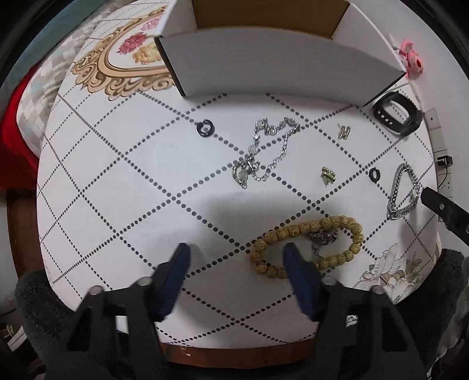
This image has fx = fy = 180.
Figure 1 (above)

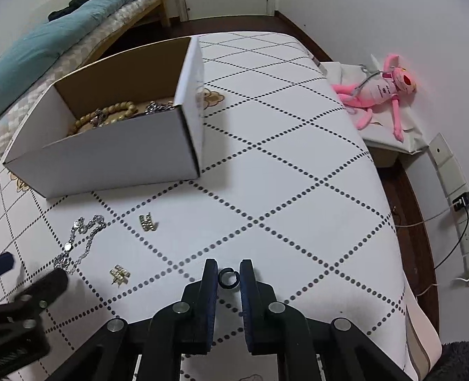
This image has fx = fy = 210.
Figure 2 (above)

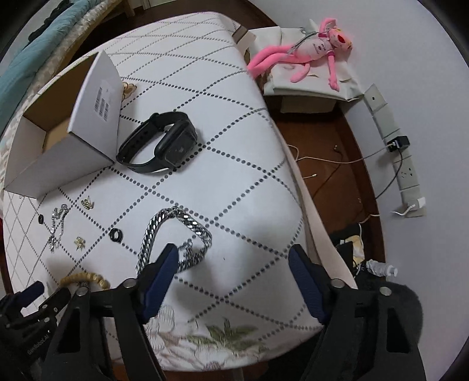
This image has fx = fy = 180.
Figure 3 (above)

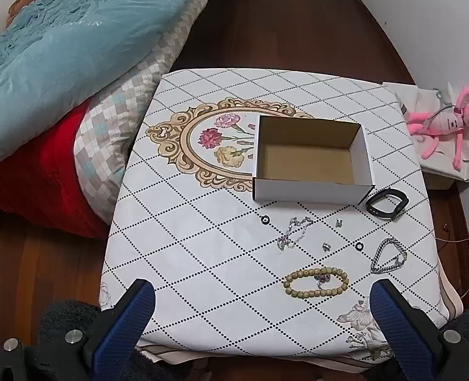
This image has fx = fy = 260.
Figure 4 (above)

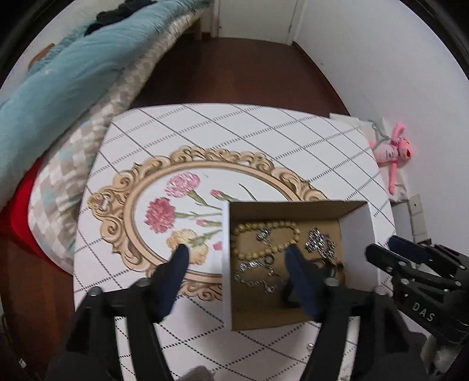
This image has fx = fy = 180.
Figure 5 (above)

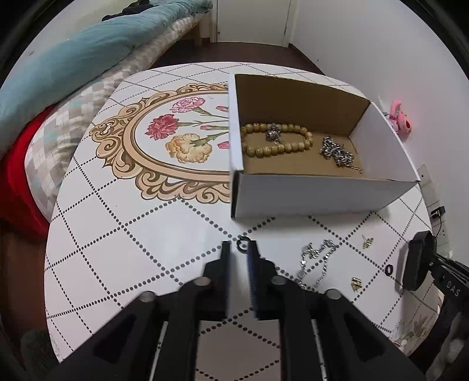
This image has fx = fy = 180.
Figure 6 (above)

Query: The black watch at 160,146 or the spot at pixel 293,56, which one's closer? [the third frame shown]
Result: The black watch at 160,146.
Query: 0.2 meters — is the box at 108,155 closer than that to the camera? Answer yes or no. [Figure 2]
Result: Yes.
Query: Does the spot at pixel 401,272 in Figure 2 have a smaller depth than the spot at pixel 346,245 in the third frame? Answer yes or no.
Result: Yes.
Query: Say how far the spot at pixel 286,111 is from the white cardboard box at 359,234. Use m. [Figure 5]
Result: ~0.263 meters.
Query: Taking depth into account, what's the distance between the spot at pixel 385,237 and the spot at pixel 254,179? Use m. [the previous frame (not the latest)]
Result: ~0.270 meters.
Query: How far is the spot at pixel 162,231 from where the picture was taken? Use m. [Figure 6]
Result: ~0.147 meters.
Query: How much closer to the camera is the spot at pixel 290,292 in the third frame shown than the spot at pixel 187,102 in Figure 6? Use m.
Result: 0.090 meters.
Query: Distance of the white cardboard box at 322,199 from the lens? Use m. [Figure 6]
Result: ~0.126 meters.
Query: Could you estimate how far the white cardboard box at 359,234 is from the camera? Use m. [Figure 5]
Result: ~0.194 meters.
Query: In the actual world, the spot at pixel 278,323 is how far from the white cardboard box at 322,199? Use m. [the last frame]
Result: ~0.107 meters.
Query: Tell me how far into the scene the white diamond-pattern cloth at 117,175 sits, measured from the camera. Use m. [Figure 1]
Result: ~0.131 meters.
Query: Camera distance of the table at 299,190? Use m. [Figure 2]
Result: ~0.159 meters.
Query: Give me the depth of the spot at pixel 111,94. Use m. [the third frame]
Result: ~0.140 meters.
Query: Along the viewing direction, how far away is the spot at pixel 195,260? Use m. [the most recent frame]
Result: ~0.139 meters.
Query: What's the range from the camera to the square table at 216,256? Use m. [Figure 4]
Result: ~0.383 meters.
